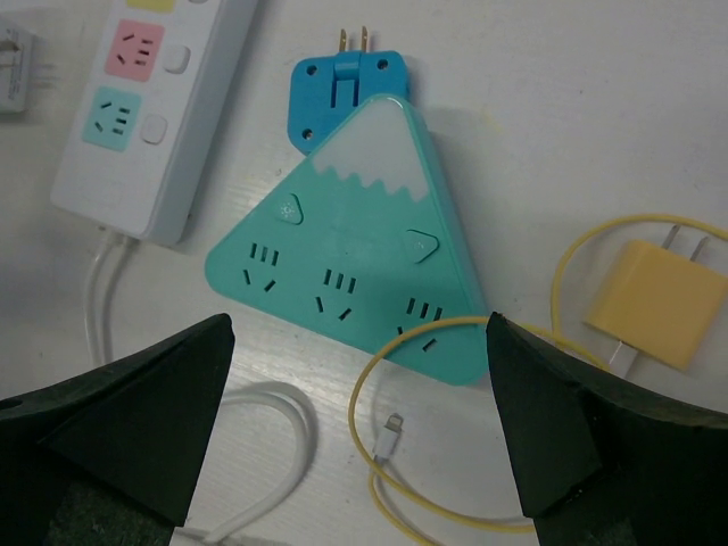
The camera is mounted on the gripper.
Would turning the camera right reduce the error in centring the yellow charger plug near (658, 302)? yes
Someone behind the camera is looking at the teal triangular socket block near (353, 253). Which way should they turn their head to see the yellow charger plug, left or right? right
